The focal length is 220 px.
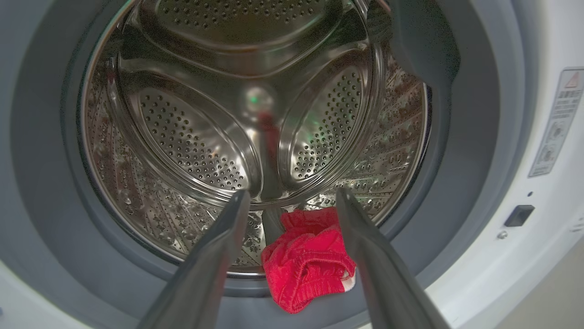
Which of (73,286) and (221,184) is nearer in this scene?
(73,286)

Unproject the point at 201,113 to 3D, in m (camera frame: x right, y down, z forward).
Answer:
(-0.194, -0.131, 0.468)

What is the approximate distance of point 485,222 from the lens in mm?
191

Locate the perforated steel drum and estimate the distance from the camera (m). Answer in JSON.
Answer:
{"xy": [191, 141], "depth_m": 0.477}

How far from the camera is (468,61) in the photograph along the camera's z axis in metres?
0.138

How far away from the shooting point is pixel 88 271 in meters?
0.152

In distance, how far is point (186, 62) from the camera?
0.426 metres

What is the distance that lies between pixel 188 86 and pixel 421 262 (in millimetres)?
487

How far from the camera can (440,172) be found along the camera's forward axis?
8.04 inches

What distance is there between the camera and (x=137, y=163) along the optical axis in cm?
40.2

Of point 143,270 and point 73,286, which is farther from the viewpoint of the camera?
point 143,270

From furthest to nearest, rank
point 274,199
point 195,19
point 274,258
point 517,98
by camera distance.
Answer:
point 274,199
point 195,19
point 274,258
point 517,98

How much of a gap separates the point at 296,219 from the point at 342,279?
0.103 metres

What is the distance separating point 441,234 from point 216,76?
454mm

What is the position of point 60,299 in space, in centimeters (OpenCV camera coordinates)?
(-16.0, 8.5, 14.2)

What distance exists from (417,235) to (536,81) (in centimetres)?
15.5

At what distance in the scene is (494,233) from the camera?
20.6 cm

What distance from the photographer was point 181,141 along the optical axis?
470mm
